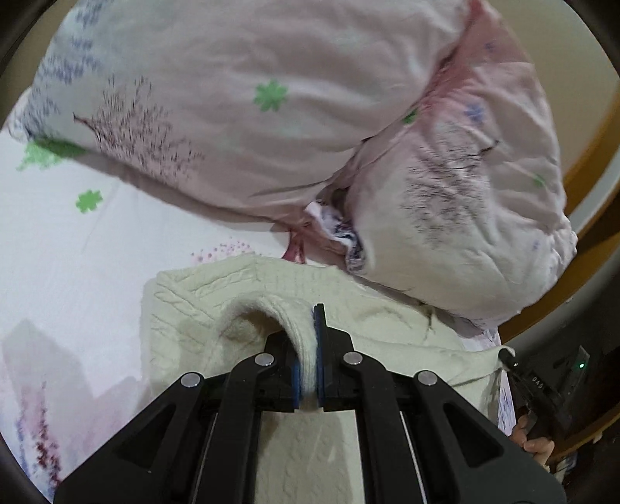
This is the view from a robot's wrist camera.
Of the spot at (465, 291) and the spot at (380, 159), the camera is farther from the spot at (465, 291).
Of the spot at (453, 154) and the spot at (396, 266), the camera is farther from the spot at (396, 266).
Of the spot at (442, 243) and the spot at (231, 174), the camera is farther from the spot at (442, 243).
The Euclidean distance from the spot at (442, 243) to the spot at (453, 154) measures 95 mm.
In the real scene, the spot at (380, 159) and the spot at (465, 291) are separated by 208 mm, point to point.
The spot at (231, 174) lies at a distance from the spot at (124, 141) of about 97 mm.
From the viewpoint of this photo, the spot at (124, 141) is 130 mm away.
